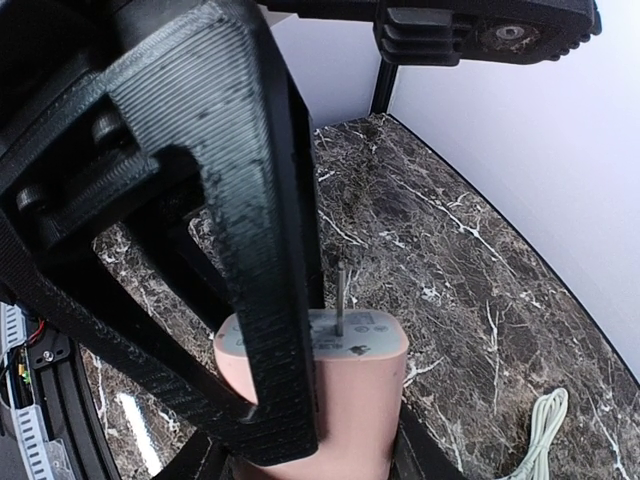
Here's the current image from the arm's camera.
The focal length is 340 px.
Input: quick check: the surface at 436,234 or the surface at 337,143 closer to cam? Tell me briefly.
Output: Should be the surface at 436,234.
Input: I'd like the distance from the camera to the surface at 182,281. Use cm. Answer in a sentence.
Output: That's 9.4 cm.
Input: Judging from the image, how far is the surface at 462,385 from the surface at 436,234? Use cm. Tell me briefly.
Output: Somewhere around 24.4 cm.
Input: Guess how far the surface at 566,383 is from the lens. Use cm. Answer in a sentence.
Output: Its depth is about 37.9 cm.
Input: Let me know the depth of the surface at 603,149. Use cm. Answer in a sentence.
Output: Its depth is about 37.6 cm.
